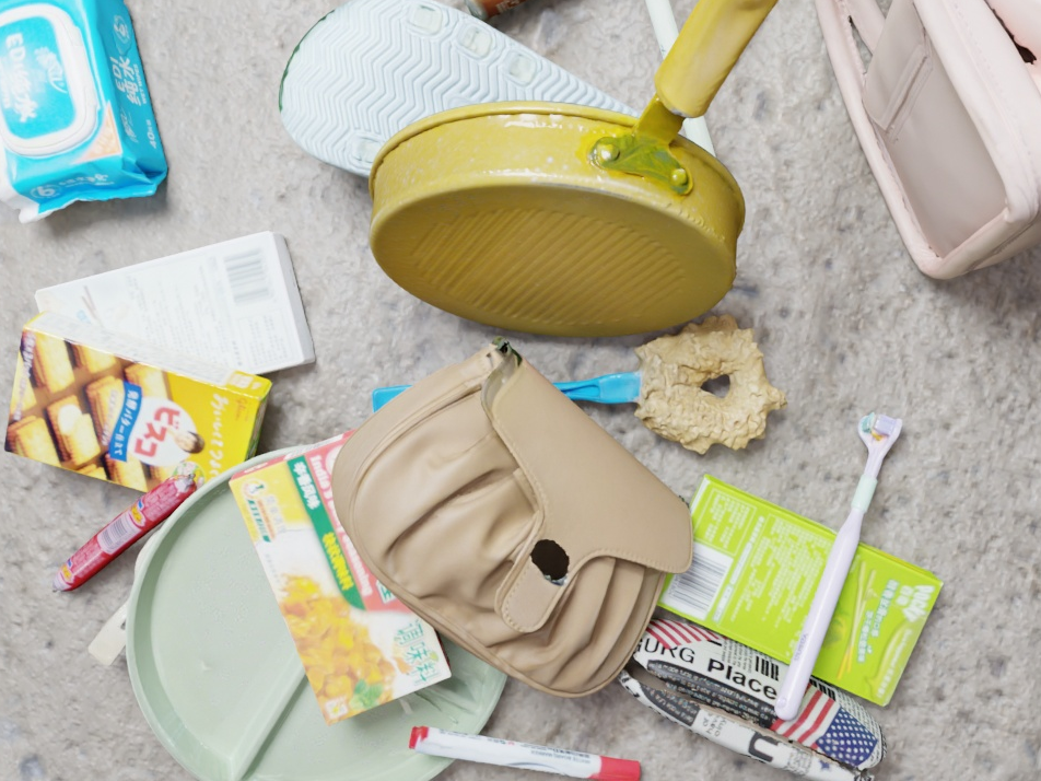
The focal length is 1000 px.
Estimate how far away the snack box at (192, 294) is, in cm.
63.0
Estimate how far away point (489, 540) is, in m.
0.511
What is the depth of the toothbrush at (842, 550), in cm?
58.6
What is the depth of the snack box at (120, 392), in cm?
60.8
